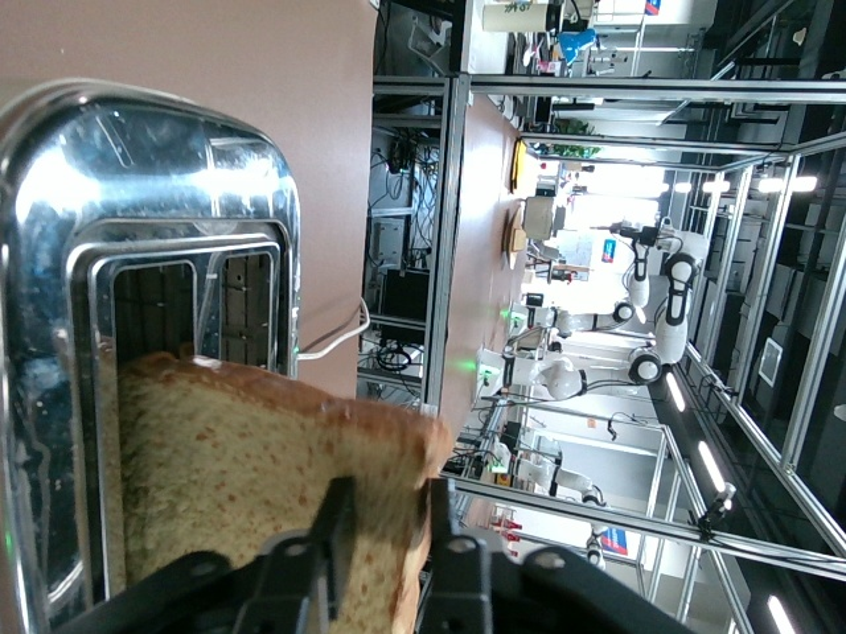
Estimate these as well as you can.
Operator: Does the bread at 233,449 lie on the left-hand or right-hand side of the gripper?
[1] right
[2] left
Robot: [2]
